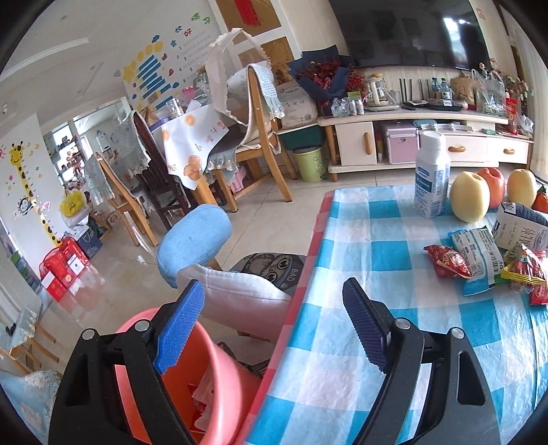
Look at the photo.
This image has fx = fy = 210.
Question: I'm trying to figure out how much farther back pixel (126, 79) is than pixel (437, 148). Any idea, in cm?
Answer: 135.6 cm

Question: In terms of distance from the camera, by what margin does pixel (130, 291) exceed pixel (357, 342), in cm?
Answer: 96.5 cm

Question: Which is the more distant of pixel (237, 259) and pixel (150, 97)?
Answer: pixel (150, 97)

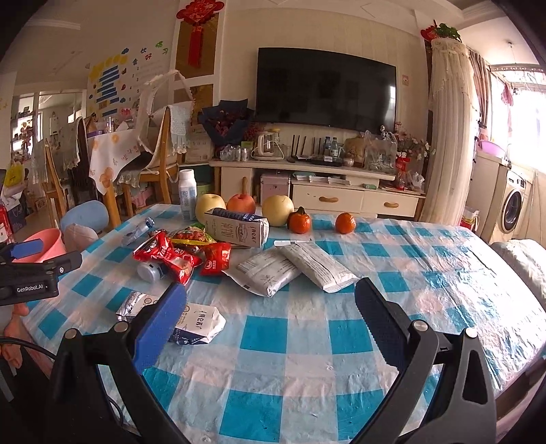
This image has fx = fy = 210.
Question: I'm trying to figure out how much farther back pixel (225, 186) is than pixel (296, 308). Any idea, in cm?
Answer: 129.1 cm

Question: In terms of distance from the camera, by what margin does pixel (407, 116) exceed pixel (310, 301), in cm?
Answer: 111.9 cm

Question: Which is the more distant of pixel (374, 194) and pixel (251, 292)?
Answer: pixel (374, 194)

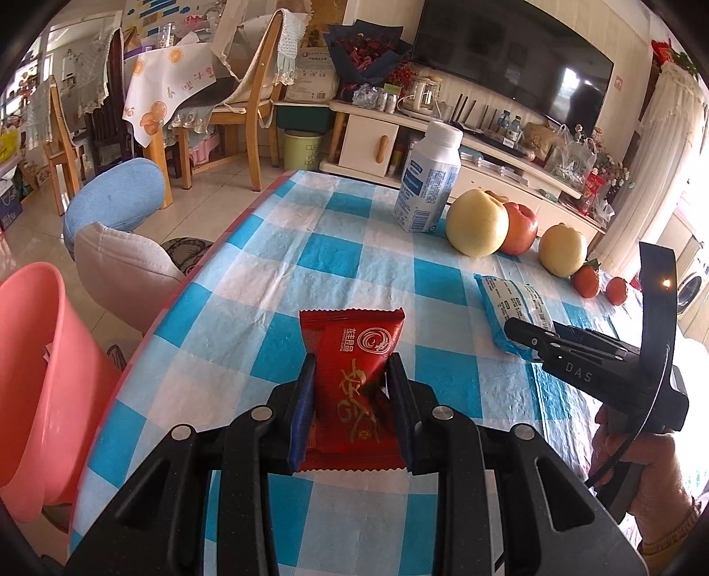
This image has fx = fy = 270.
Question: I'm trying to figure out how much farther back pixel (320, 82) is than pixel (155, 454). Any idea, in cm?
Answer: 102.6 cm

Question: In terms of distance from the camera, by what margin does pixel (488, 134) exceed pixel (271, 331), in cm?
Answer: 97.6 cm

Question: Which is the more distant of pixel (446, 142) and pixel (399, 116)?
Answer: pixel (399, 116)

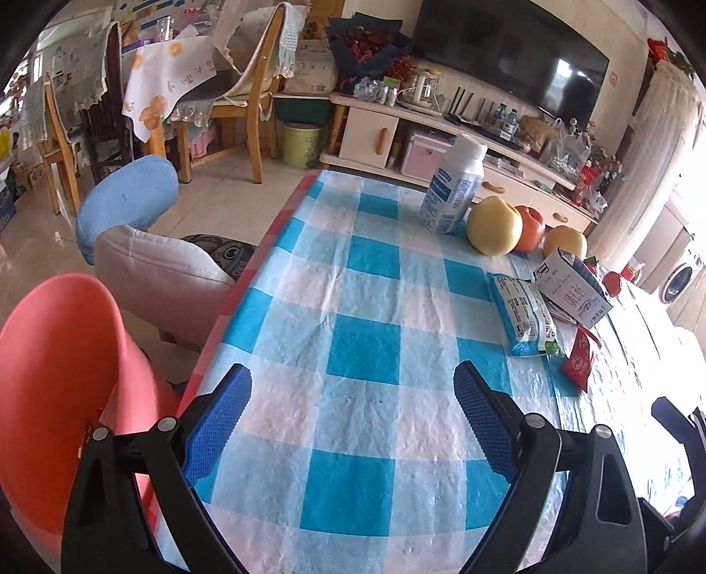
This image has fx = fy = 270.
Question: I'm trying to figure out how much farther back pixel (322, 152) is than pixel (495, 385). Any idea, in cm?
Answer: 108.6 cm

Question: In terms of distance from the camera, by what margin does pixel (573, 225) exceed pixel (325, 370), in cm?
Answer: 110.0 cm

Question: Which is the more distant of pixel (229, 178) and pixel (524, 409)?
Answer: pixel (229, 178)

